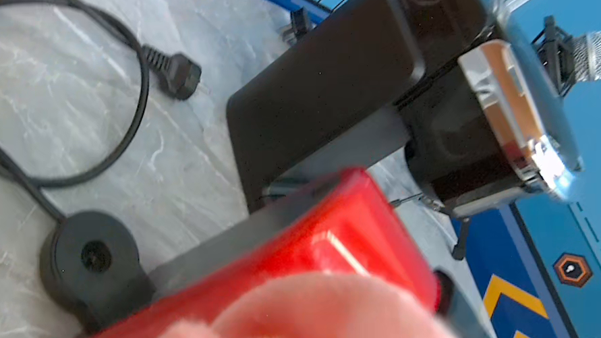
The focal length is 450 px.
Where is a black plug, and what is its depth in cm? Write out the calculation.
Location: (177, 69)
Opposite edges: (144, 53), (195, 88)
Span in the image = √((195 - 144)² + (88 - 53)²) = 62 px
Real span ≈ 5.7 cm
Depth = focal length · real span / span in the image = 450 · 5.7 / 62 = 41.4 cm
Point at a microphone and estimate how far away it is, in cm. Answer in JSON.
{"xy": [585, 58], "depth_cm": 48.5}
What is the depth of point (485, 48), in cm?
29.4
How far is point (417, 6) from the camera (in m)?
0.33
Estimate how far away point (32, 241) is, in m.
0.28
